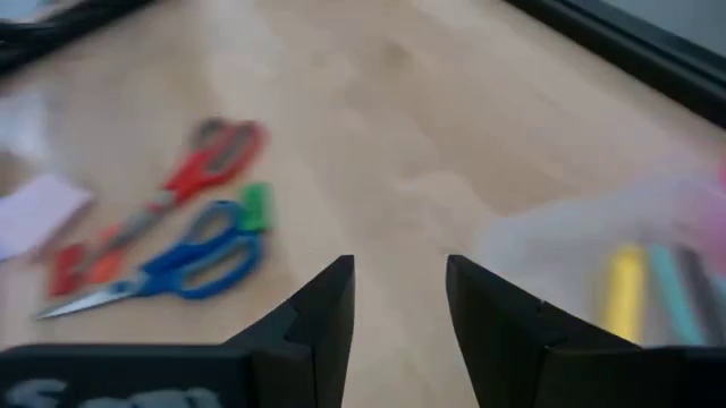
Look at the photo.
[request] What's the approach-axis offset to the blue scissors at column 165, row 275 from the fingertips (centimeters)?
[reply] around 14.2 centimeters
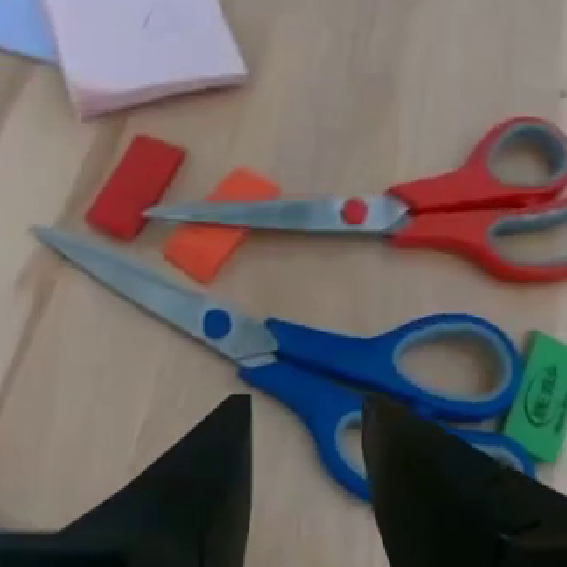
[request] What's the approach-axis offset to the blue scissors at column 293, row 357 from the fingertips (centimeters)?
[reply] around 8.2 centimeters
